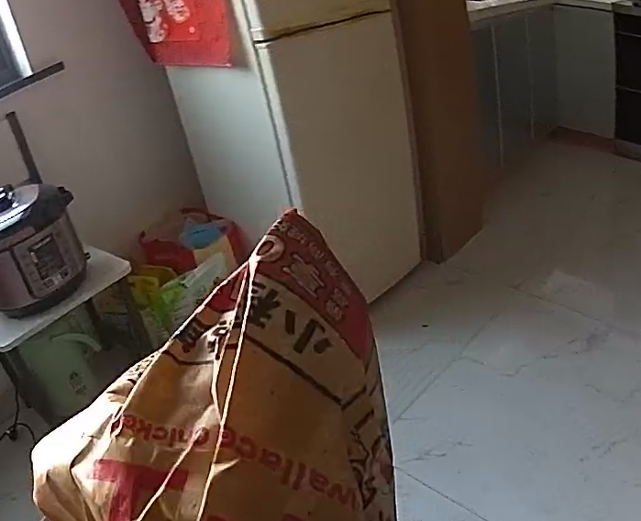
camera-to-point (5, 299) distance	117.6 cm
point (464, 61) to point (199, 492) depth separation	165.8 cm
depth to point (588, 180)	237.6 cm
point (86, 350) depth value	147.2 cm
